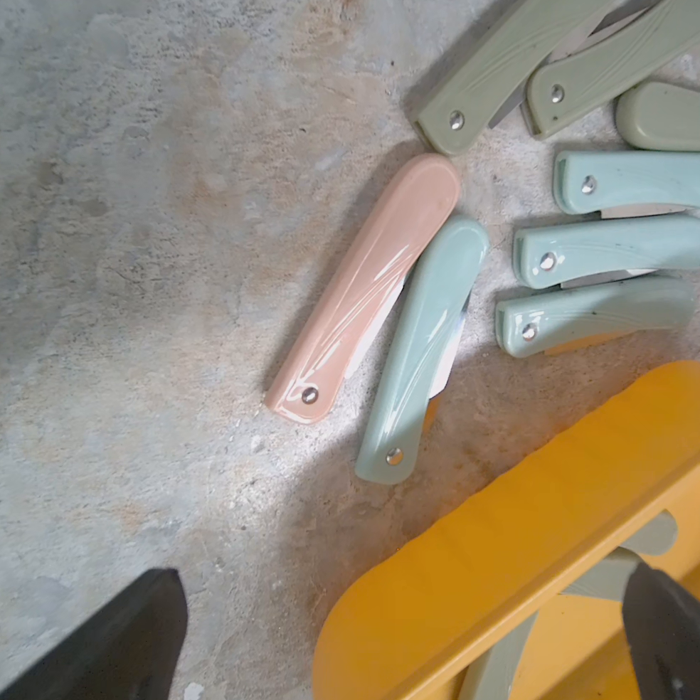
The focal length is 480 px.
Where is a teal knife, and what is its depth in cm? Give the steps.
Position in the image: (447, 269)
Edges: (381, 483), (463, 216)
Span in pixels = sqrt((463 - 381)**2 + (483 - 216)**2) = 279 px
Real span ~ 9.4 cm
Depth = focal length * real span / span in pixels = 480 * 9.4 / 279 = 16.2 cm
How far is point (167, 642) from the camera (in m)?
0.087
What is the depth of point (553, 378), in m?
0.203
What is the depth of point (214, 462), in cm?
16.2
